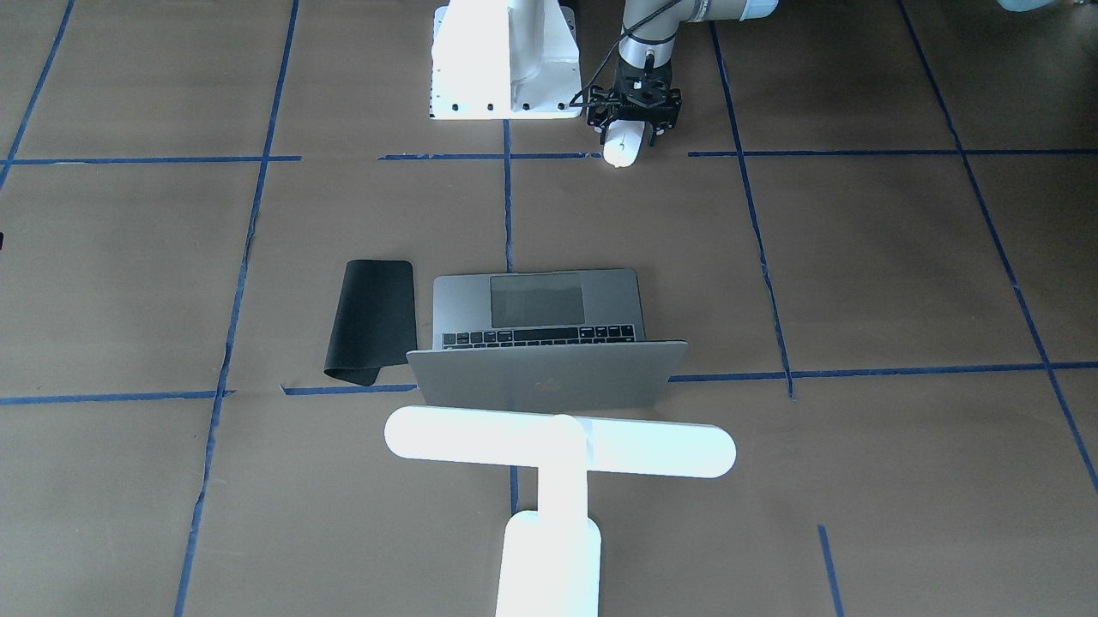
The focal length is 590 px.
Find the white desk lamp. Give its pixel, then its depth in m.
(551, 559), 0.422 m
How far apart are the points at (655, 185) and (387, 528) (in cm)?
66.0
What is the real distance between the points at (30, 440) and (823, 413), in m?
1.072
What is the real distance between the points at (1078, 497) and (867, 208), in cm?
50.1
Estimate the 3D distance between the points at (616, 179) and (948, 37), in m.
0.772
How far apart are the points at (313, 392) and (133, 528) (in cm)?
26.1
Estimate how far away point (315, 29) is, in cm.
109.5
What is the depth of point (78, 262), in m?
0.881
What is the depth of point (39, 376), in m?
0.811
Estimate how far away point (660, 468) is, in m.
0.462
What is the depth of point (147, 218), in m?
0.917
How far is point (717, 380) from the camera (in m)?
0.850
